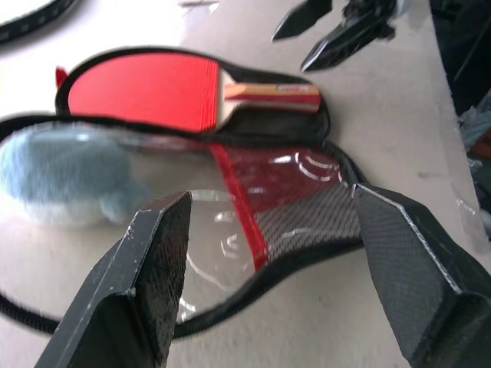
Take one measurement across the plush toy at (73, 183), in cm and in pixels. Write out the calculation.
Physical span ≈ 6.5 cm
Opposite edges: (73, 126), (73, 225)
Apparent span = 225 − 126 = 99 px
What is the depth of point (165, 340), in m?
0.072
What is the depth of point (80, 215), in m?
0.192
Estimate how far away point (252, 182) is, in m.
0.241
